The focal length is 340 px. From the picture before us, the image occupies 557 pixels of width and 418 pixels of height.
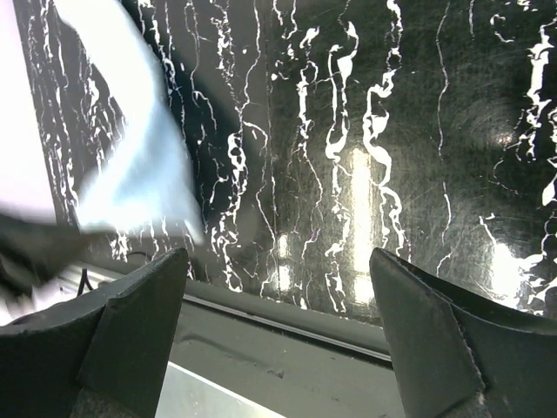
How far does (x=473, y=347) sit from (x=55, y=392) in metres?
0.09

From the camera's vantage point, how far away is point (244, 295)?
1.462ft

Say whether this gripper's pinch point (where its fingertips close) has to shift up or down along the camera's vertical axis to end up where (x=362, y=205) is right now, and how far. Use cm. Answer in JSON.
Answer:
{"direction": "up", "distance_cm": 2.7}

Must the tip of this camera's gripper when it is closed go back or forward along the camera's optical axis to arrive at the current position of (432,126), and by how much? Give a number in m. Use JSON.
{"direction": "forward", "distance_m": 0.129}

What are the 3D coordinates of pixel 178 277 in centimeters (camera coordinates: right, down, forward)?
(-4.2, 2.6, 13.8)

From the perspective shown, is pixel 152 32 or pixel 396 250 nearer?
pixel 396 250

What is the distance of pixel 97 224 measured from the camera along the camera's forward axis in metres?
0.34

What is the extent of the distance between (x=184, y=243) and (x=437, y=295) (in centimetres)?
44.4

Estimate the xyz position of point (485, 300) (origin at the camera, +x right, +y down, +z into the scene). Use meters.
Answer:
(0.053, 0.023, 0.089)

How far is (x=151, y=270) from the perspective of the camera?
0.12 metres

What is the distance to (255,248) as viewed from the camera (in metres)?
0.42

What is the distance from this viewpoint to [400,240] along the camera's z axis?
0.31m

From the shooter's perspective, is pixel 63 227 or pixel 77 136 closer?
pixel 63 227

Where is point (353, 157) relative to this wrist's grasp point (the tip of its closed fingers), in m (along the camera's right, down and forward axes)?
(0.070, -0.072, 0.173)

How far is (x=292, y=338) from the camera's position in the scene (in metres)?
0.41

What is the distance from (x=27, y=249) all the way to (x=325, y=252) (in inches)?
10.93

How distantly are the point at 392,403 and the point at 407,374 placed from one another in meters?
0.29

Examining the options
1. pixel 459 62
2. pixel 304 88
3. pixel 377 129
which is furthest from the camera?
pixel 304 88

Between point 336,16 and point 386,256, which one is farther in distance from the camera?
point 336,16

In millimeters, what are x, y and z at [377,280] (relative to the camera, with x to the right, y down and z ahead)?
(40, 28, 143)

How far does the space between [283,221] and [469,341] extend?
0.31 metres

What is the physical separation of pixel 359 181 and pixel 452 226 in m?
0.09

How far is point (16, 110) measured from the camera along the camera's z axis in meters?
0.69

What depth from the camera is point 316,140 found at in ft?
1.12

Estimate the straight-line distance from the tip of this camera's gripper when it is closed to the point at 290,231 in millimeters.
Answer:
233

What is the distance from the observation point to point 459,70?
0.852 ft

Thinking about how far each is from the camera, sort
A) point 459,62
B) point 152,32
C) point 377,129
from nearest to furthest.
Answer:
point 459,62, point 377,129, point 152,32
